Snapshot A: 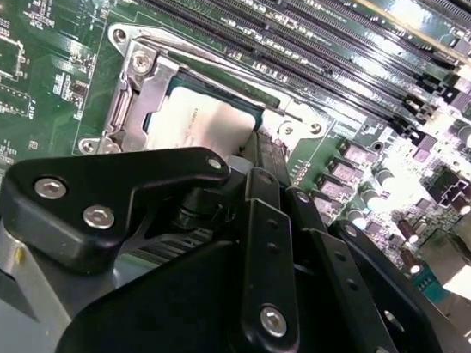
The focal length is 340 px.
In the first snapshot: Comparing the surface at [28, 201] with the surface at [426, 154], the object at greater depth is the surface at [426, 154].
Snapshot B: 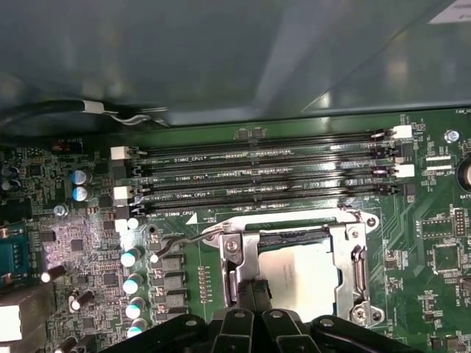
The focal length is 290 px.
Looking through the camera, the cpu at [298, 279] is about 16 cm away.
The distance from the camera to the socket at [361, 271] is 16 cm.
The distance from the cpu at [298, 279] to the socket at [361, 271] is 4 cm.
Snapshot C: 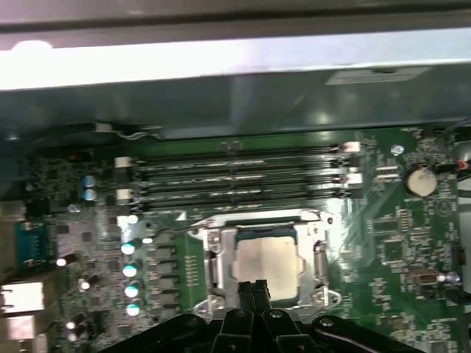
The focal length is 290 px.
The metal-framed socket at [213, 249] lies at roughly 20 cm from the camera.
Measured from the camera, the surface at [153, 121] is 16 cm away.
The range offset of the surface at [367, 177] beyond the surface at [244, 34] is 15 cm.
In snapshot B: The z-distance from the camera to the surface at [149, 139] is 16 cm.
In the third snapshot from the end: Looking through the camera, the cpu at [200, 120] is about 15 cm away.
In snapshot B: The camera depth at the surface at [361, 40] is 7 cm.
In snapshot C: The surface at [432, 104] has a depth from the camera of 15 cm.
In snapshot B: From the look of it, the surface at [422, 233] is 17 cm from the camera.
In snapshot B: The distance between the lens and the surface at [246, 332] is 9 cm.
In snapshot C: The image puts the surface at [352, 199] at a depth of 21 cm.
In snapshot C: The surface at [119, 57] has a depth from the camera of 5 cm.
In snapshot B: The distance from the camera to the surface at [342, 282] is 16 cm.
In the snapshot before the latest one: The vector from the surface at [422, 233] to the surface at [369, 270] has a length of 4 cm.
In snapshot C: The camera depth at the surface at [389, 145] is 21 cm.
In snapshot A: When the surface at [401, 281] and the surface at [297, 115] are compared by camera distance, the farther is the surface at [297, 115].
